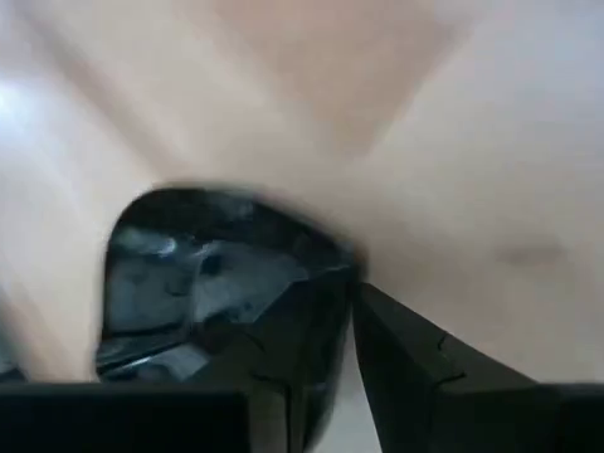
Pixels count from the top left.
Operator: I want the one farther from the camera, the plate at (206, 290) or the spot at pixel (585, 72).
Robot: the plate at (206, 290)
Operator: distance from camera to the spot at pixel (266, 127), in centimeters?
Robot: approx. 13.0cm
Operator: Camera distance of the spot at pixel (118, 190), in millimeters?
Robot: approx. 169mm
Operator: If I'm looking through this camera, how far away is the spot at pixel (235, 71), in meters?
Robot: approx. 0.133m
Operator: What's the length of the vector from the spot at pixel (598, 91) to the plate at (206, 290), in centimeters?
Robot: approx. 10.5cm
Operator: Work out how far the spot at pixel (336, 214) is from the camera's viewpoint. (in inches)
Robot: approx. 4.7in
